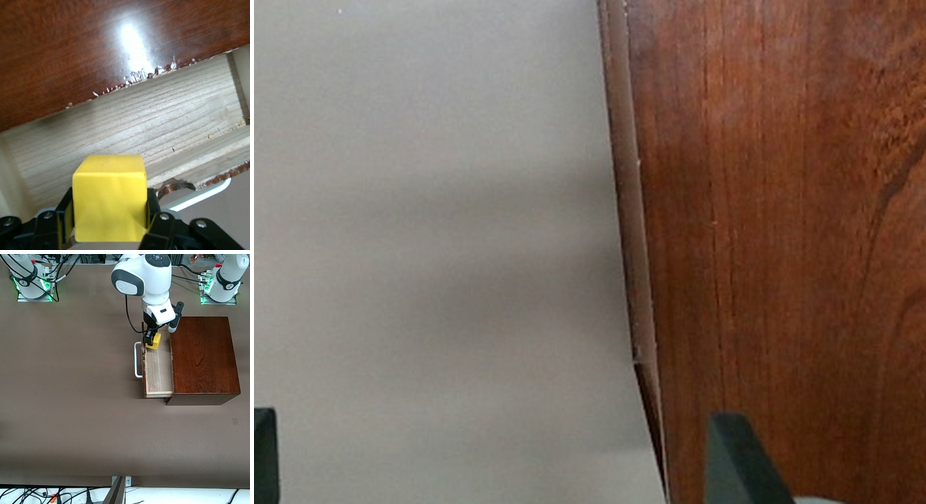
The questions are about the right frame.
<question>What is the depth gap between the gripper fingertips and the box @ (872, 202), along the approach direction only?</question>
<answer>about 0.226 m</answer>
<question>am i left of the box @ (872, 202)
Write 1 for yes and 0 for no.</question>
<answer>1</answer>
